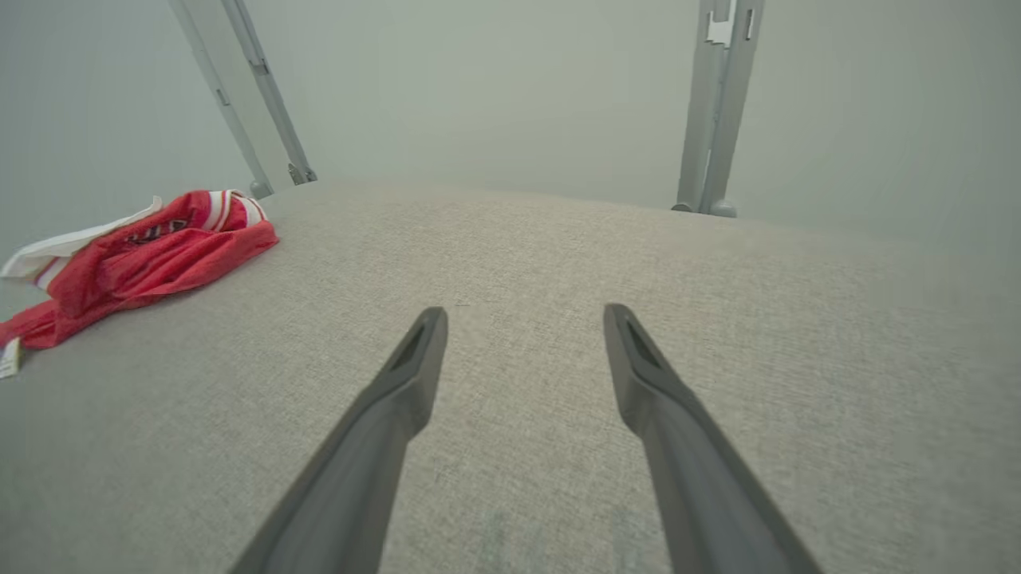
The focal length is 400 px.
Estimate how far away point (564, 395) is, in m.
0.198
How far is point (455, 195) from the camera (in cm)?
44.9
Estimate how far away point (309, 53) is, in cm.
83.6
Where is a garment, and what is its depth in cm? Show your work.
Position in the image: (175, 249)
Opposite edges: (110, 231), (145, 304)
Apparent span = sqrt((145 - 110)**2 + (304 - 231)**2) = 81 px
Physical span ~ 6.6 cm
Distance = focal length * physical span / apparent span = 400 * 6.6 / 81 = 32.6 cm
